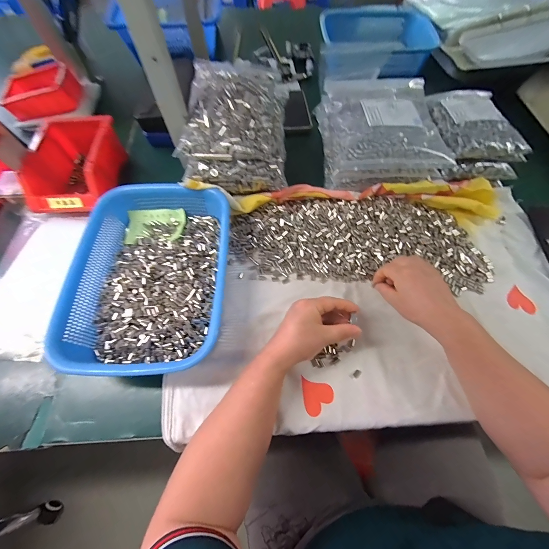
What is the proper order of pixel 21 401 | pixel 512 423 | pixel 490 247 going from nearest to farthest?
1. pixel 512 423
2. pixel 21 401
3. pixel 490 247

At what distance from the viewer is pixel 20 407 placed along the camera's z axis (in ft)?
1.12

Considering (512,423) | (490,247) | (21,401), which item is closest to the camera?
(512,423)

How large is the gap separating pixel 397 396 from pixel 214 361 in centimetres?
25.1

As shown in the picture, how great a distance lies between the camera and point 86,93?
0.61 metres

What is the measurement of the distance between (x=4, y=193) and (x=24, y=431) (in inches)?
15.07

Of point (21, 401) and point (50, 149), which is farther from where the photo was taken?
point (50, 149)

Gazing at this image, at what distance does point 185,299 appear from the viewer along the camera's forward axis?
0.37 m

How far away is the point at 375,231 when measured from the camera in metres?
0.44

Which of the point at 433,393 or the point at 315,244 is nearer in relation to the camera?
the point at 433,393

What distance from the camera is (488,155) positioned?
1.522 feet

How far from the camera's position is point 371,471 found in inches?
19.47

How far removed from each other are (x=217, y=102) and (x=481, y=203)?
477 mm

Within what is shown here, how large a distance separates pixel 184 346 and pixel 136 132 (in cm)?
53.1

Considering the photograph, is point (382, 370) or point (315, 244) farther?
point (315, 244)

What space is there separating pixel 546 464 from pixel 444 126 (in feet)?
1.66

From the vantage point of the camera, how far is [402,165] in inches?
17.39

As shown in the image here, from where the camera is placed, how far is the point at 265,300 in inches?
15.92

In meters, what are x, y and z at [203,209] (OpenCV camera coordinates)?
(-0.124, -0.114, 0.452)

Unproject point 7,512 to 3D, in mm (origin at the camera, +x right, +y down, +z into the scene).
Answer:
(-876, 782, 854)

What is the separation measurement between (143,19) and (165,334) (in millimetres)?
376

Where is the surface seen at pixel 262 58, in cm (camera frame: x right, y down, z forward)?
(-3.3, -58.7, 70.8)

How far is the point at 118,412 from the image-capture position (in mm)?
335
